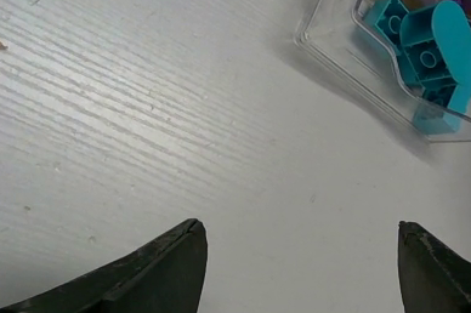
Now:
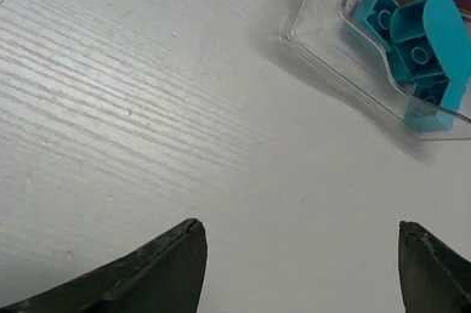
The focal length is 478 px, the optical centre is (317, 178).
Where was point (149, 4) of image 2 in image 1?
[173, 5]
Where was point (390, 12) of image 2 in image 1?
[400, 18]
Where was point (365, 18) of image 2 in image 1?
[376, 23]
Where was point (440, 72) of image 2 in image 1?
[447, 75]
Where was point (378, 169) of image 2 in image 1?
[386, 169]
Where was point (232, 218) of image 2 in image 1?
[246, 212]
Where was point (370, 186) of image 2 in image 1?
[379, 185]
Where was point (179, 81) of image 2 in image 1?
[198, 79]
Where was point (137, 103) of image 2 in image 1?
[159, 99]
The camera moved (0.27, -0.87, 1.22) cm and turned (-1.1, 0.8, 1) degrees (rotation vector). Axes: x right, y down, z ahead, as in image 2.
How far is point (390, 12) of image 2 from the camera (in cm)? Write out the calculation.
Match in image 1: (400, 18)
Lens distortion: small
Without the rotation = (400, 18) rotated by (1.1, -0.8, -1) degrees = (391, 7)
Parallax in y = 7 - 12 = -5 px, too small to triangulate
Estimated depth ≈ 34.4 cm
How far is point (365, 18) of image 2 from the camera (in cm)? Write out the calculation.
Match in image 1: (376, 23)
Lens distortion: small
Without the rotation = (376, 23) rotated by (1.1, -0.8, -1) degrees = (367, 12)
Parallax in y = 12 - 18 = -6 px, too small to triangulate
Estimated depth ≈ 32.5 cm
